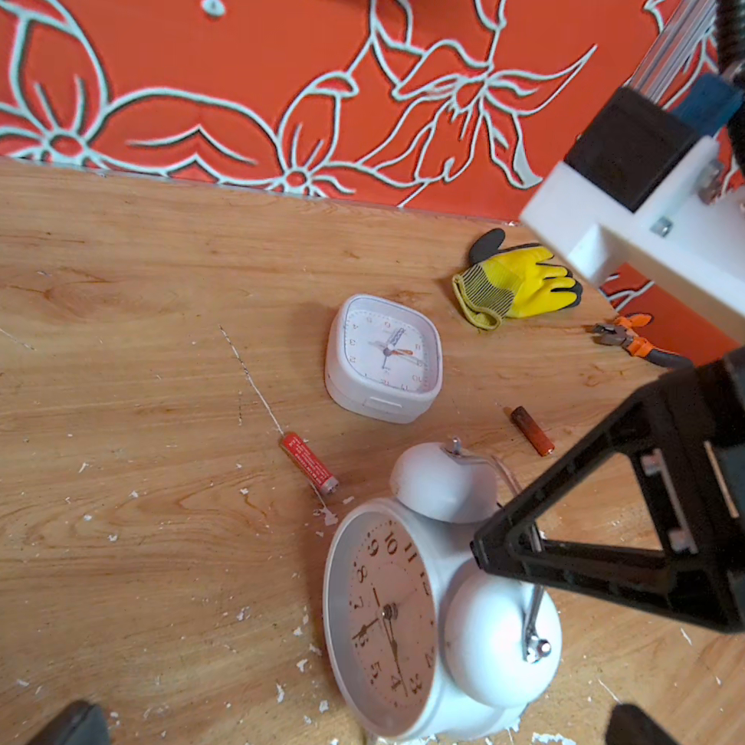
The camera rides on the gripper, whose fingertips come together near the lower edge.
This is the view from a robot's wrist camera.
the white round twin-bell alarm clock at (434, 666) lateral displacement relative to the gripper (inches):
right 1.1
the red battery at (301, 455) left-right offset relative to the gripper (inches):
left 1.8
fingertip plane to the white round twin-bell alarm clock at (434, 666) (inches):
3.4
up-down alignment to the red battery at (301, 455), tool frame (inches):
down 3.2
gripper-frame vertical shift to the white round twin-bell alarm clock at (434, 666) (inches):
down 3.4
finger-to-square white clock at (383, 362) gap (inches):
13.2
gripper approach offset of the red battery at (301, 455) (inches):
9.8
